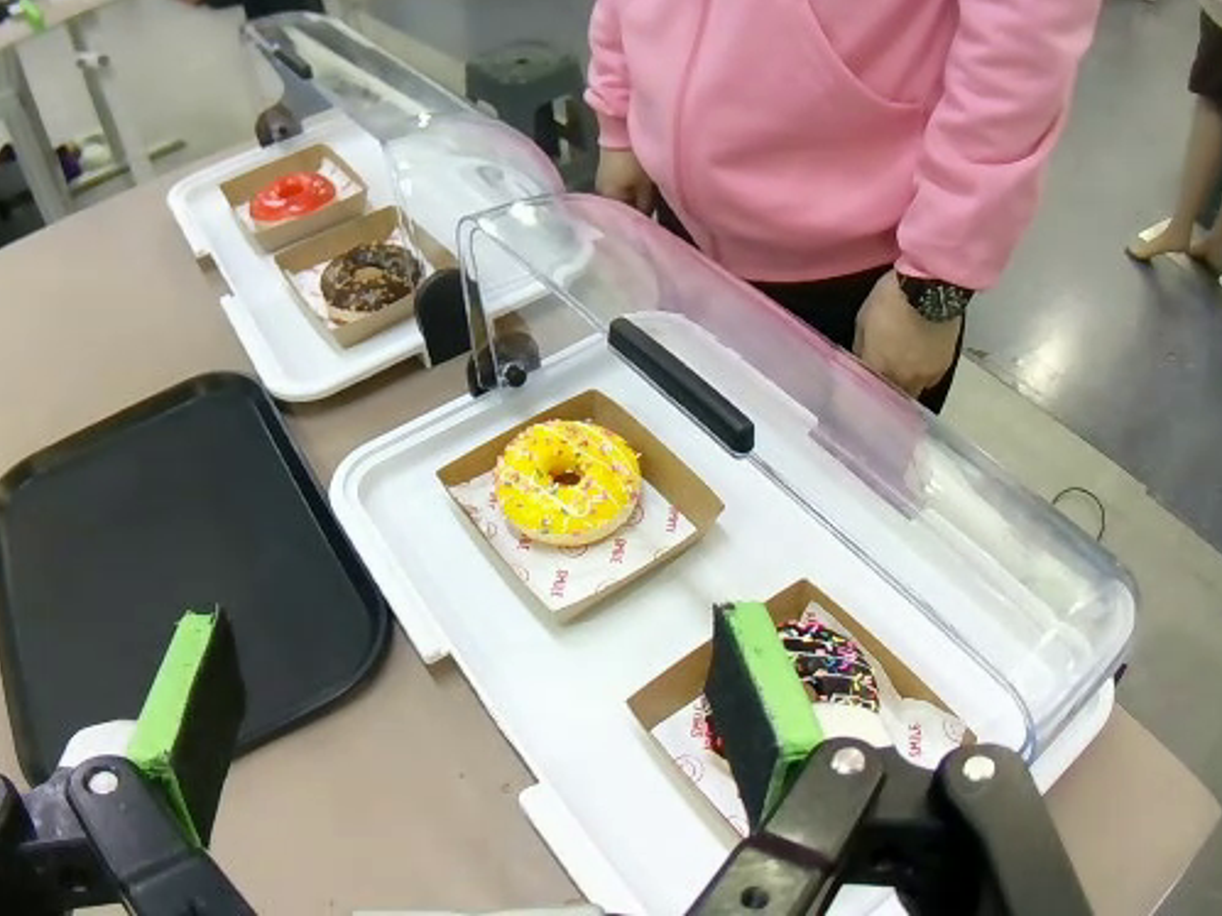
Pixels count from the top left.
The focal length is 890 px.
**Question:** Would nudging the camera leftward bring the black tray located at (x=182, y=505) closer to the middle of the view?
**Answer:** yes

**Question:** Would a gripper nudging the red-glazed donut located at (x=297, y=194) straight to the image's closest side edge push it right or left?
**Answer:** left

